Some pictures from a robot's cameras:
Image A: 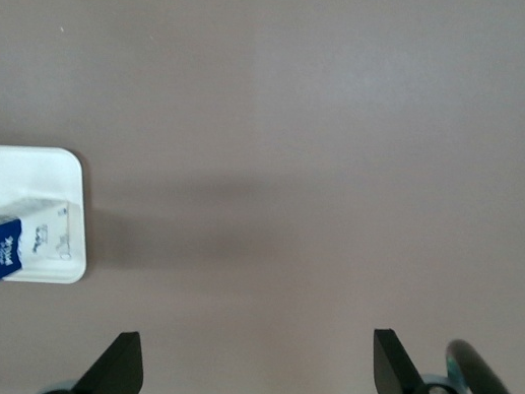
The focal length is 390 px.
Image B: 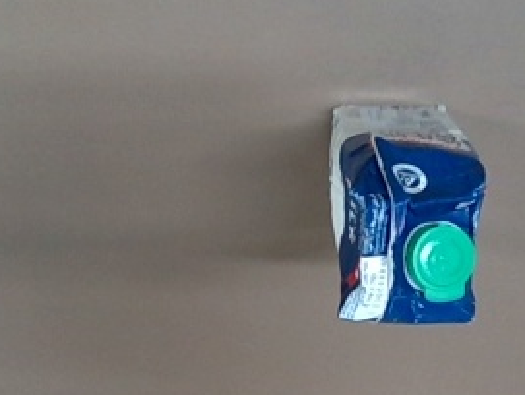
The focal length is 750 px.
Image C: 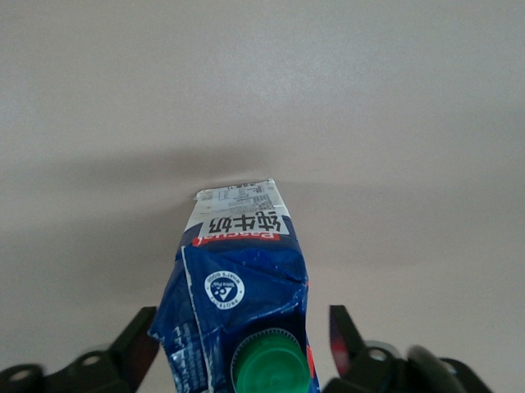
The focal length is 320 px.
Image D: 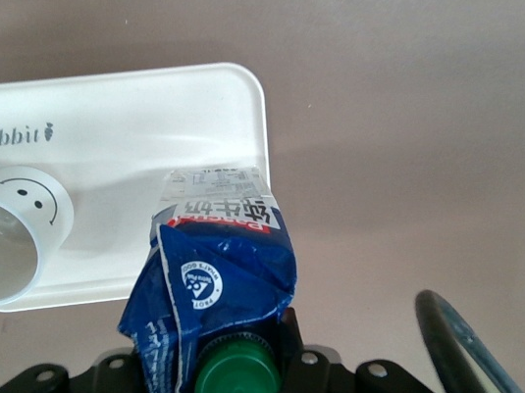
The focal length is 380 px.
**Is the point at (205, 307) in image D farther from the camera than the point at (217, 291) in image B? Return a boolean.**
False

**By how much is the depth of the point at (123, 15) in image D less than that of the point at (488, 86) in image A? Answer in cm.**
25.0

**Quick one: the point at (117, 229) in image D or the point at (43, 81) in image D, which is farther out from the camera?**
point at (117, 229) in image D

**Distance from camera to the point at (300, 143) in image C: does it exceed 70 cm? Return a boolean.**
False

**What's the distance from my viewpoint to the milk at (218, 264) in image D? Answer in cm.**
13.4

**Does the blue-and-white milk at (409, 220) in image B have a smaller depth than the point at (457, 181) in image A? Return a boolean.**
True

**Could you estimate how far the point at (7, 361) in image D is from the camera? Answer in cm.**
41.1

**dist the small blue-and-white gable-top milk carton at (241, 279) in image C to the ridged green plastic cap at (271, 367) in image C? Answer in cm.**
3.8

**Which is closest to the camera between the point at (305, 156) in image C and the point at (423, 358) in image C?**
point at (423, 358) in image C

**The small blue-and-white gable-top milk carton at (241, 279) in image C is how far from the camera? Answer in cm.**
14.2

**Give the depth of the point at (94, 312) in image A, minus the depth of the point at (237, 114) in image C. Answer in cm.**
38.6

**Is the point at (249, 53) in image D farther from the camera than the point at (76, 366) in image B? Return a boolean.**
False

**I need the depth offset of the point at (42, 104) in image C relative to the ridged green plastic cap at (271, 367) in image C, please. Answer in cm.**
15.2

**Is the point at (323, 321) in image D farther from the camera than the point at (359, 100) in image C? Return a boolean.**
True

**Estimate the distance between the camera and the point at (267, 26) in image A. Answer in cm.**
57.0

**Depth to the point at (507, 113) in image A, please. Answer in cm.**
56.2

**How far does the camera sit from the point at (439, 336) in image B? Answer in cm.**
56.2

